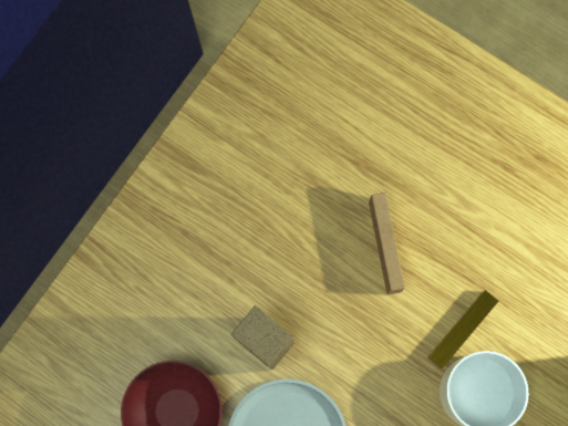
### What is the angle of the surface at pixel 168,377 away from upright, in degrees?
47 deg

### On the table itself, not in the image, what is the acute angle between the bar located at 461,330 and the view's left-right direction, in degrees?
49 deg

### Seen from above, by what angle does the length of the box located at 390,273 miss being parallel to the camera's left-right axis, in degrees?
80 deg

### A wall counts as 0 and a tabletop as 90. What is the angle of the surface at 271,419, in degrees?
90 deg

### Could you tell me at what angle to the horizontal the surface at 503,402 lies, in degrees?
0 deg

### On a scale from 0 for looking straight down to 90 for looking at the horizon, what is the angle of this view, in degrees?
13 deg

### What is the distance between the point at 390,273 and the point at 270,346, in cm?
18 cm

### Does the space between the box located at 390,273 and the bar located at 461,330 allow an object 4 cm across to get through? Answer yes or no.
yes

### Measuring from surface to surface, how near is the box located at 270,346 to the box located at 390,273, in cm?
12 cm

